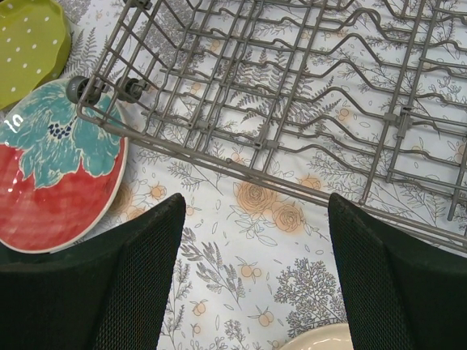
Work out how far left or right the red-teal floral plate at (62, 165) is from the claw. 24.5 cm left to line up with the red-teal floral plate at (62, 165).
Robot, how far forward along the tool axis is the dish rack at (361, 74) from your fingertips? The dish rack at (361, 74) is 17.7 cm ahead.
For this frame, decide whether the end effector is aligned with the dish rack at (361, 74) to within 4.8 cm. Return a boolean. False
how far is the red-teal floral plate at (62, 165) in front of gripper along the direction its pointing Roughly 16.6 cm.
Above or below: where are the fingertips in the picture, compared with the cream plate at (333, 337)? The fingertips appear above the cream plate at (333, 337) in the picture.
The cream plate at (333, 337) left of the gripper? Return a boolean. False
